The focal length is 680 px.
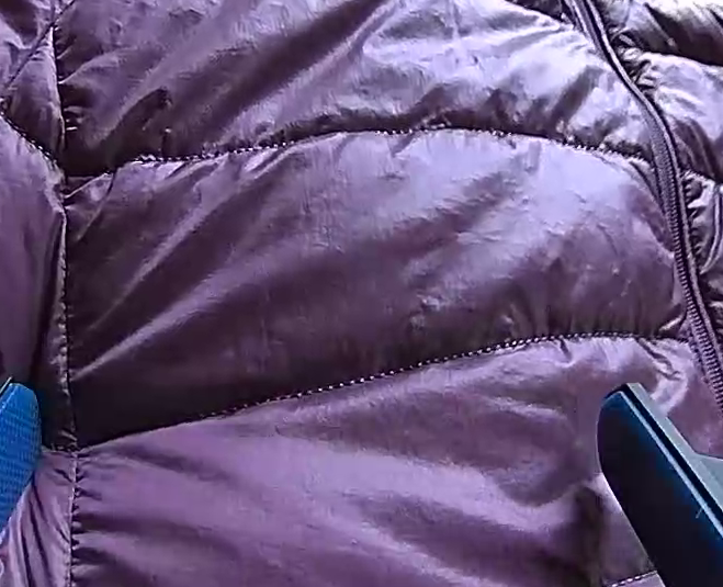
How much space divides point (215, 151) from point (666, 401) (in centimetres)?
10.5

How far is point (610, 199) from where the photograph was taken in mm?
150

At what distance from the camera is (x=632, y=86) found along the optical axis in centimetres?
19.2

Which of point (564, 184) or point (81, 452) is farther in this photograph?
point (564, 184)

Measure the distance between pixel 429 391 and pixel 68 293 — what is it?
0.215 feet

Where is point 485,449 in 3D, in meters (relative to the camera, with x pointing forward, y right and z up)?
(0.112, 0.021, -0.026)

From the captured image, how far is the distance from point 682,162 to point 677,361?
7.0 cm

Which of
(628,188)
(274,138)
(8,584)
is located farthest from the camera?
(628,188)

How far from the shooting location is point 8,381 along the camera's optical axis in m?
0.10

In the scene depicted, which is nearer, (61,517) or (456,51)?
(61,517)

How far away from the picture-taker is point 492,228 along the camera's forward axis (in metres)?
0.13

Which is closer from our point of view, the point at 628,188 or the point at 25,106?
the point at 25,106

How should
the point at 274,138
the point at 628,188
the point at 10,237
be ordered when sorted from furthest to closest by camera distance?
the point at 628,188 → the point at 274,138 → the point at 10,237

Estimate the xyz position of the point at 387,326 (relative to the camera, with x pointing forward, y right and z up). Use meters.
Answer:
(0.120, 0.005, -0.006)

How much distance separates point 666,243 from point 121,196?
0.417 ft

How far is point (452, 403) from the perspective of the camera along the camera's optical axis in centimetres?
11.5

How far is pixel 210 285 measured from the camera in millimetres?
117

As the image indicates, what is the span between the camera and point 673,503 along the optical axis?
90mm

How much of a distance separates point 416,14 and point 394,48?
0.055ft

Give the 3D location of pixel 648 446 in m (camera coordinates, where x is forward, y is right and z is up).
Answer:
(0.098, 0.045, -0.025)

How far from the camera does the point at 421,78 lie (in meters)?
0.15

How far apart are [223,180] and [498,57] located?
0.08m

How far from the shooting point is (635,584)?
105 mm
